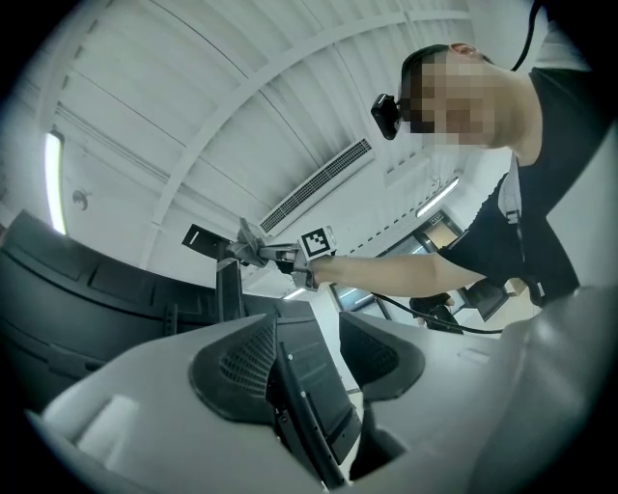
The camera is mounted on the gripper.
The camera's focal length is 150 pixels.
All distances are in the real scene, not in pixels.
distance from point (379, 189) to point (408, 318)?
2.87 m
Tell me how far into the scene point (172, 236) sits, measured from the camera.
1.43 m
Report the depth value at point (232, 189).
1.37 m
Depth of point (342, 236) from the viewer?
2.83 m
Along the viewing direction, how far away is point (381, 175)?
1.48 m
Is point (379, 189) further away from the camera than point (255, 174)? Reply YES or NO.
YES
I want to know how far point (408, 318) is from the camera.
2.63 m
